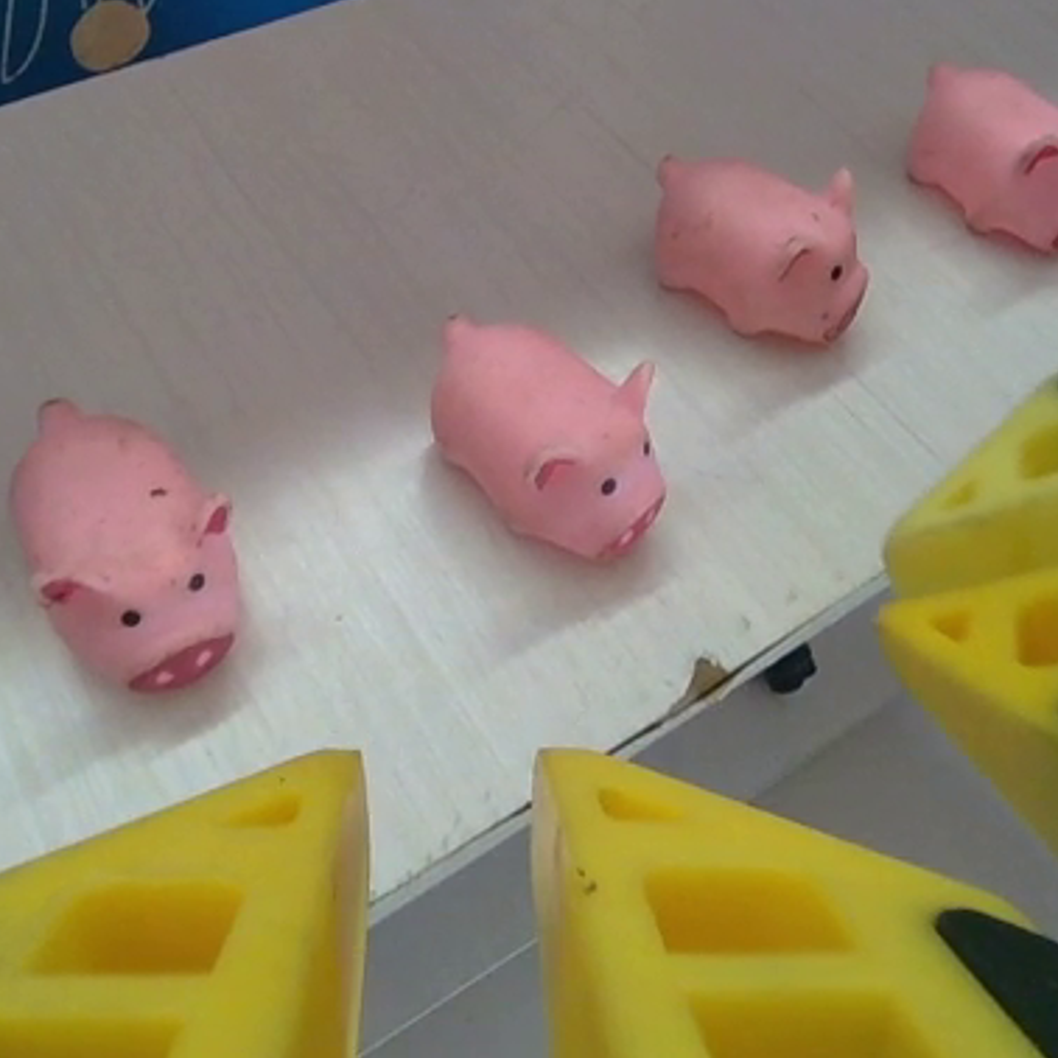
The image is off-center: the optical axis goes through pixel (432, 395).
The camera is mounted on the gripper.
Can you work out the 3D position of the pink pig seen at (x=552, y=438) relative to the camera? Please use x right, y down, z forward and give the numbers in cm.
(2.0, 0.7, 18.7)
